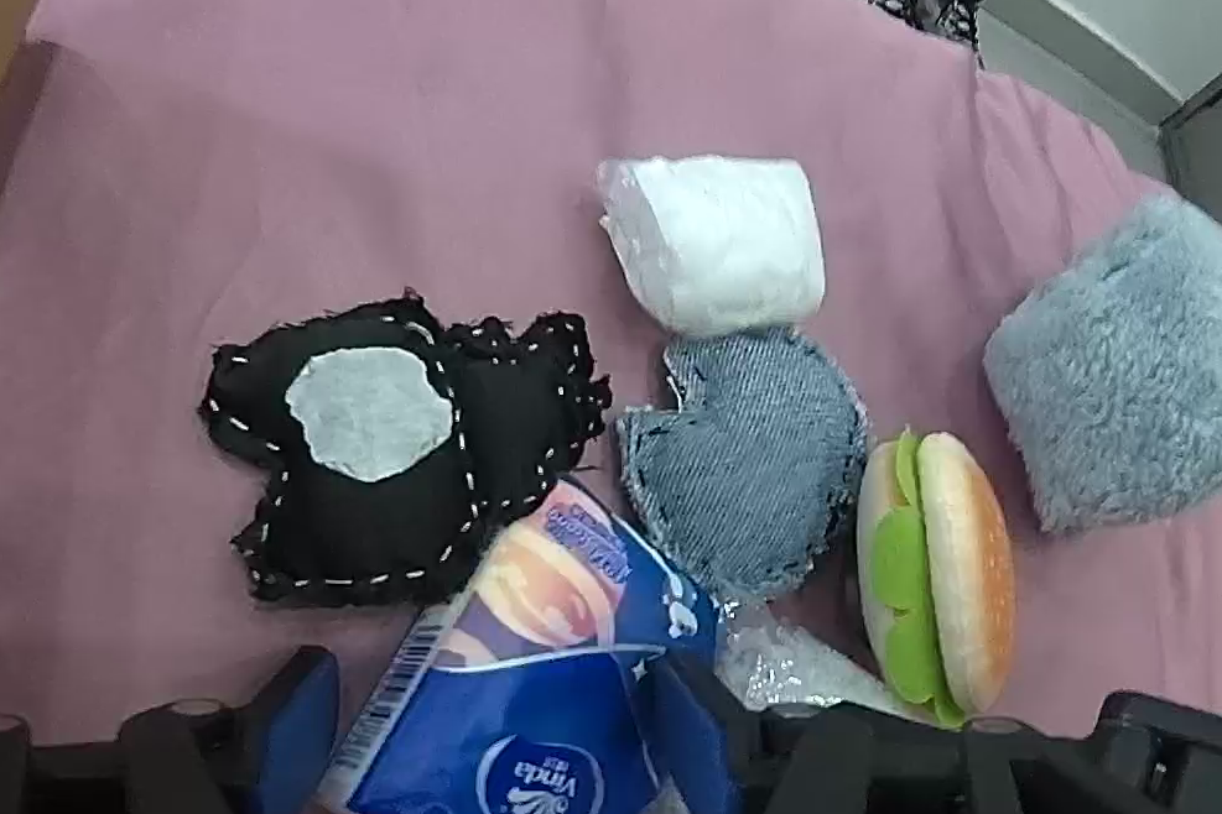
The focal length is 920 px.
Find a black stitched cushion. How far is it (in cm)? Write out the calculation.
Position in the image: (373, 465)
Opposite edges: (266, 487), (608, 400)
Size in pixels = sqrt((608 - 266)^2 + (487 - 400)^2) = 353 px
Physical size: about 6.2 cm
Depth = focal length * physical size / size in pixels = 920 * 6.2 / 353 = 16.2 cm
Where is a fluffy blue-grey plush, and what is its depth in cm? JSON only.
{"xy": [1126, 377], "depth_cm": 16.9}
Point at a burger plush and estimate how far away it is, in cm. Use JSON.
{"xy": [944, 577], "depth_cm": 15.7}
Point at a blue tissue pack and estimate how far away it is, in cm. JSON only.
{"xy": [509, 736], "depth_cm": 13.3}
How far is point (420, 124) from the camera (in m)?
0.197
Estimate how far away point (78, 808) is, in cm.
8.8
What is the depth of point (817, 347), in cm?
19.8
